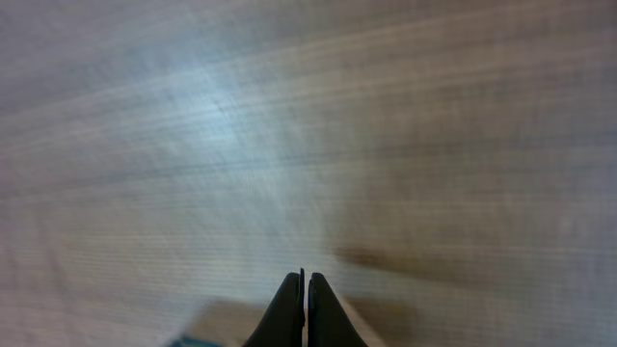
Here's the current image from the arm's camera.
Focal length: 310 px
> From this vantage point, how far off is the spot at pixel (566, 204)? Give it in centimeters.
8.4cm.
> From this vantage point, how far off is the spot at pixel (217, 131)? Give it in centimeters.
11.7cm.
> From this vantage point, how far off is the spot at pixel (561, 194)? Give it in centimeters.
8.4cm.
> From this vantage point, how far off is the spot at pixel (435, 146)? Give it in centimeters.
9.3cm.
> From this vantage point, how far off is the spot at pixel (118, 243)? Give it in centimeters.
14.5cm.
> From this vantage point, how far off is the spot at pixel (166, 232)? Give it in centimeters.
13.4cm.
